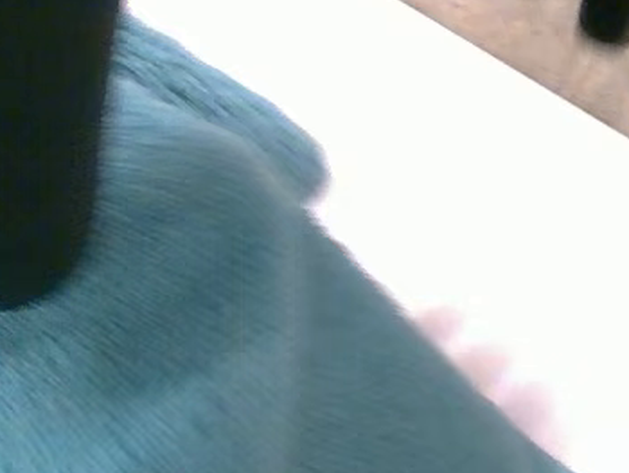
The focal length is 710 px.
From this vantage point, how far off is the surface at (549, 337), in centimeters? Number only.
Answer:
36.6
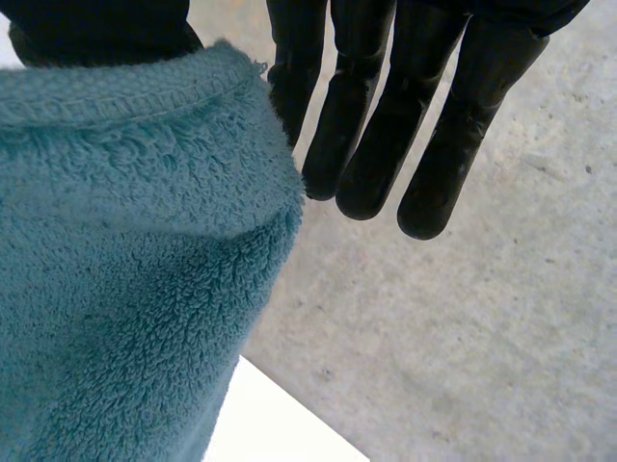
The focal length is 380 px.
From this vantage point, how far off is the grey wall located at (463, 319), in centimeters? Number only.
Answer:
61.7
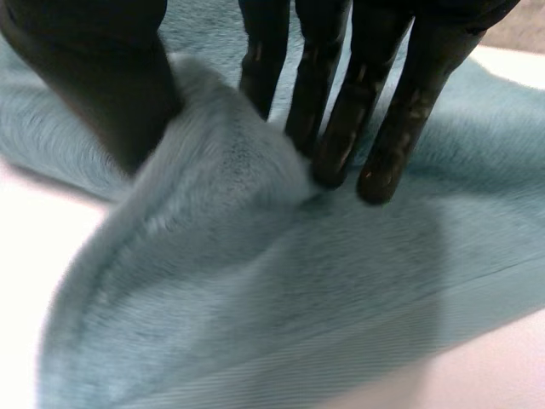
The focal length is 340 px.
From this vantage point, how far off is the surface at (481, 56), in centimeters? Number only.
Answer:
53.9
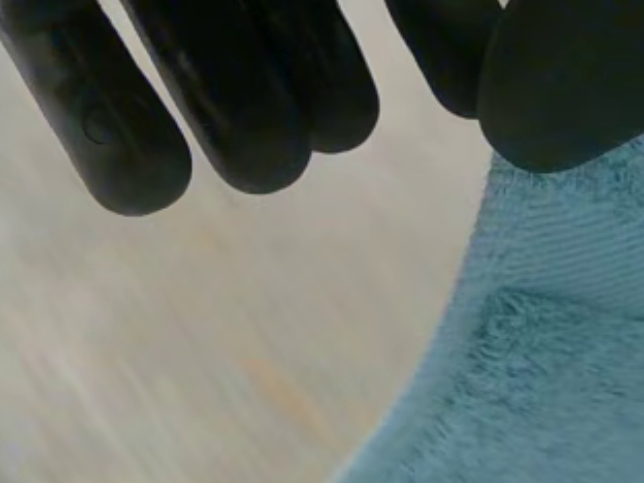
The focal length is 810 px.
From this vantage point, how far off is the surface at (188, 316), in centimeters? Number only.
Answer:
62.9
